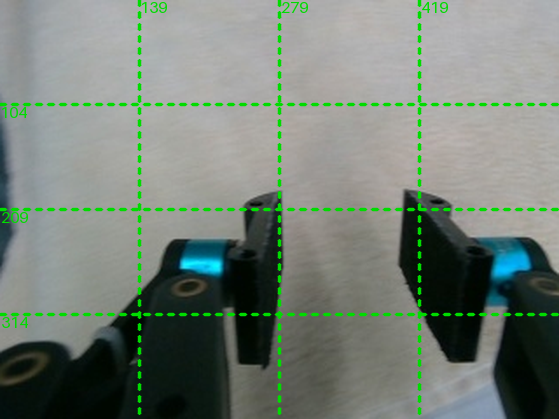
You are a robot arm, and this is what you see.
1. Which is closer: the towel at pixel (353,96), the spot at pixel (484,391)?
I'd say the spot at pixel (484,391).
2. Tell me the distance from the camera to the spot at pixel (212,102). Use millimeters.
Around 163 millimeters.
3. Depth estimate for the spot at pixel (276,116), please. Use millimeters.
Roughly 158 millimeters from the viewpoint.
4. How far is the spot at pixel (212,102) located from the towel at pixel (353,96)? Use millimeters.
Somewhere around 60 millimeters.
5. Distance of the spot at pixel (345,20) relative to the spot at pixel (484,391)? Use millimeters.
Approximately 168 millimeters.
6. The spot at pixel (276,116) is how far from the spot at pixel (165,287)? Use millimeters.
It comes to 104 millimeters.
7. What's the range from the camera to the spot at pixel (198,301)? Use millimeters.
66 millimeters from the camera.
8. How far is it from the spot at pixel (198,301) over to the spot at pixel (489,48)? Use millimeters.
Close to 181 millimeters.
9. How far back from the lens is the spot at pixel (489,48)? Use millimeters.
172 millimeters, roughly.
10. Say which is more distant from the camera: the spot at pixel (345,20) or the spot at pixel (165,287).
That's the spot at pixel (345,20).
